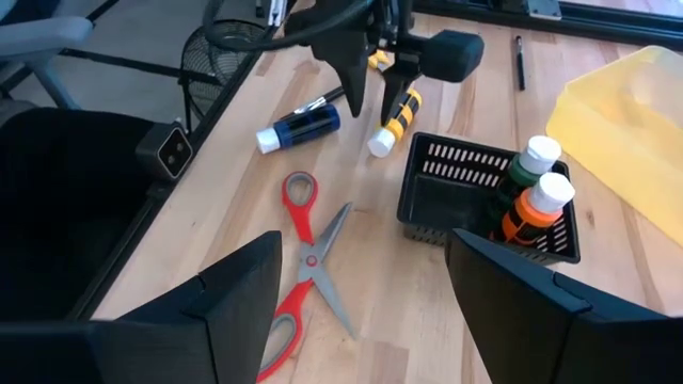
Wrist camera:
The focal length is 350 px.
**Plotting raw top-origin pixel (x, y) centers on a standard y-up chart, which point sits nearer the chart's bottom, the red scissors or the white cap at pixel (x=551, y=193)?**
The white cap

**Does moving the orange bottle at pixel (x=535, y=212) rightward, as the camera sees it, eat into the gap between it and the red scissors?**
No

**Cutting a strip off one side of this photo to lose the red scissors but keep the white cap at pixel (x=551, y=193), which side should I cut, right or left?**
Left

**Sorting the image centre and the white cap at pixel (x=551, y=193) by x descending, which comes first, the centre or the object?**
The object

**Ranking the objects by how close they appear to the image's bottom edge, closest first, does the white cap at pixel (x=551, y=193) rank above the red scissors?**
No

